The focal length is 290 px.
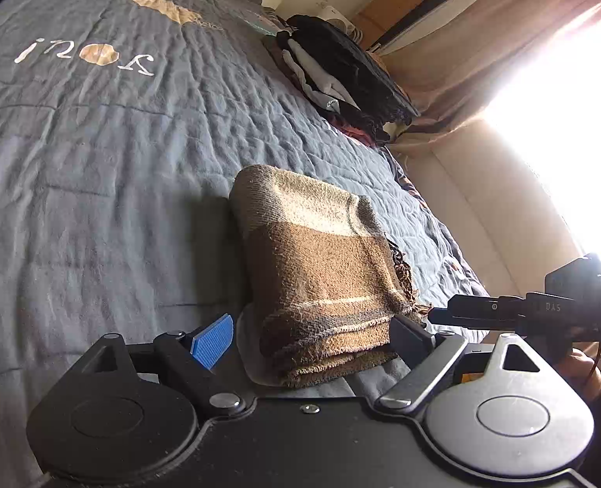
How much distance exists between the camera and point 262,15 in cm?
112.0

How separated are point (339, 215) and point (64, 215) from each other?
25.5 centimetres

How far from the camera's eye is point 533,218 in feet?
3.388

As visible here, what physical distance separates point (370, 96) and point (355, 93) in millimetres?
37

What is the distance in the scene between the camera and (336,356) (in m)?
0.194

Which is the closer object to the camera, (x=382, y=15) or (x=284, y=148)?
(x=284, y=148)

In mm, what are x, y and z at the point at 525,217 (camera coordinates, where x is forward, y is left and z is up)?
(1061, -1045, 127)

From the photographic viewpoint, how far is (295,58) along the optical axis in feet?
2.194

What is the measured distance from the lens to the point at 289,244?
0.714 ft

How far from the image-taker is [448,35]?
1.209m

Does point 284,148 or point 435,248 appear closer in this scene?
point 284,148

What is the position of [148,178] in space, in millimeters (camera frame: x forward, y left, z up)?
(218, 128, 55)

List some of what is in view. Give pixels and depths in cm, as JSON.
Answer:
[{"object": "grey-blue quilted bedspread", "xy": [108, 184], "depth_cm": 18.6}]

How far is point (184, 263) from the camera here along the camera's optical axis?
0.656 feet

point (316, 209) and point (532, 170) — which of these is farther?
point (532, 170)

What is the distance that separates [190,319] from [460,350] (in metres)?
0.159

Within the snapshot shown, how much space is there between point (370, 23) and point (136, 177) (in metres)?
2.068

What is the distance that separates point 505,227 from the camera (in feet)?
3.697
